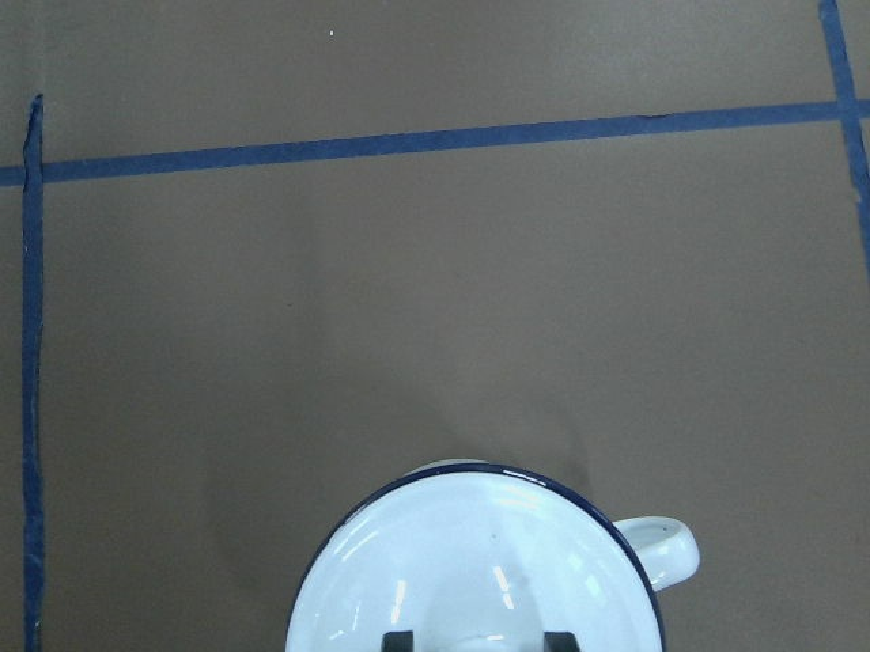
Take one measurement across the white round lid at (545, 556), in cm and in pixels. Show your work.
True span ≈ 13.5 cm
Edges: (314, 556), (699, 556)
Span in pixels = 699 - 314 = 385 px
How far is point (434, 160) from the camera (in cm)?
30.4
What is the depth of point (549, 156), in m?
0.30
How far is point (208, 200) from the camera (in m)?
0.30
